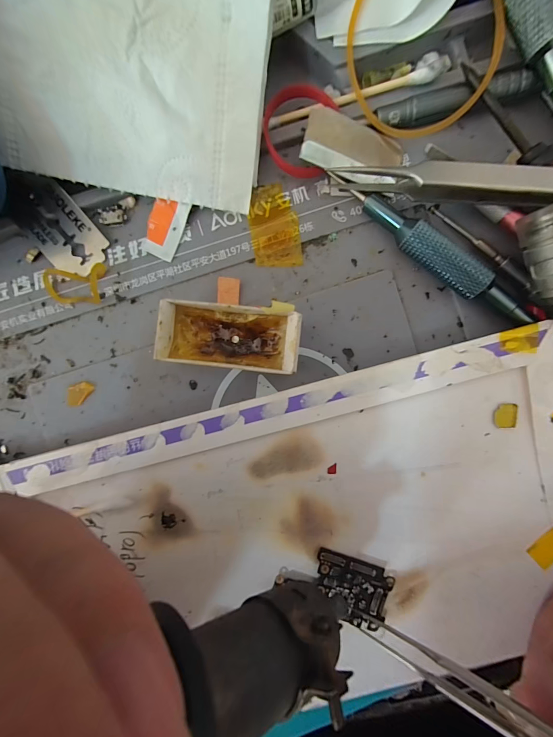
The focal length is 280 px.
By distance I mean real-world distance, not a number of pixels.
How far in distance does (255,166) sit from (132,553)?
15.0 cm

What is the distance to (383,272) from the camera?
11.3 centimetres

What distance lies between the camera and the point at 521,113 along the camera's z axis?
0.11 meters

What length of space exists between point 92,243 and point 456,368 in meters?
0.14

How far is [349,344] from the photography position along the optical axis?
0.11 metres

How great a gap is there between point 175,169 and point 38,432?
0.11 meters

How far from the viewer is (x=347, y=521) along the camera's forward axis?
106 mm

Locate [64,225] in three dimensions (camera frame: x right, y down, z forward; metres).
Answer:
(-0.081, -0.054, 0.108)

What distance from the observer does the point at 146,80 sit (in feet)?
0.30

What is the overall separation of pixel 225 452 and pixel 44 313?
90mm

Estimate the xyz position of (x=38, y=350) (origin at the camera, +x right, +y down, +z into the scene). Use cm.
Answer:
(-9.5, -0.7, 11.4)

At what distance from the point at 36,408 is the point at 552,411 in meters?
0.20

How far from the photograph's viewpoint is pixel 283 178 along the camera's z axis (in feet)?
0.36

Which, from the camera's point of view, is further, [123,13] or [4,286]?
[4,286]

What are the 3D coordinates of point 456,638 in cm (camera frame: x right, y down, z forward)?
(6.8, 10.2, 10.8)

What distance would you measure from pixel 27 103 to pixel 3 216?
0.04 m

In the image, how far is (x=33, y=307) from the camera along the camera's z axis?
11.2cm

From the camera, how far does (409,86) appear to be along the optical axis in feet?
0.34

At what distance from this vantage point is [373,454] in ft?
0.34
